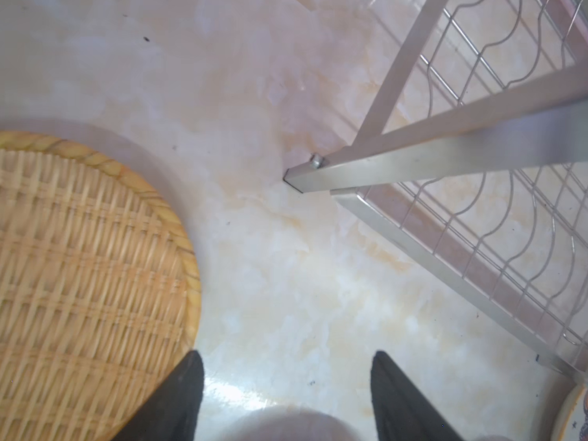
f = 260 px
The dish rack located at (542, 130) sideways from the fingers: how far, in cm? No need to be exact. 6 cm to the right to line up with the dish rack located at (542, 130).
